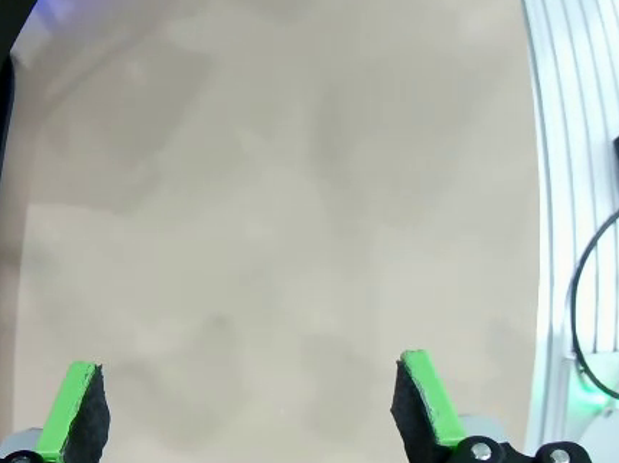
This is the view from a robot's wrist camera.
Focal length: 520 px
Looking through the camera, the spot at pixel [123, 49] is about 0.265 m away.
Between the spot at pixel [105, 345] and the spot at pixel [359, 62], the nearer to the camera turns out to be the spot at pixel [105, 345].
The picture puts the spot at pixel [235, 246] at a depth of 0.263 m.
